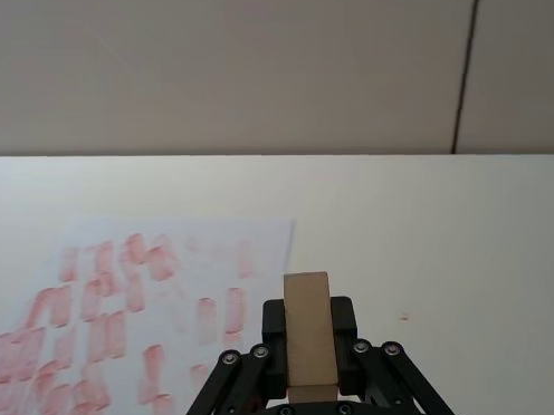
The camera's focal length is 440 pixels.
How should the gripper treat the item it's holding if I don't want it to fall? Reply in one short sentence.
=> Keep the jaws firmly closed on both sides of the block until it is over a safe spot.
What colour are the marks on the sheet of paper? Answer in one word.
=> Red
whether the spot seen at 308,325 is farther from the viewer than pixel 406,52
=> nope
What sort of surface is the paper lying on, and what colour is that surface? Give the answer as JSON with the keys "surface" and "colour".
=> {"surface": "flat, smooth tabletop", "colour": "white"}
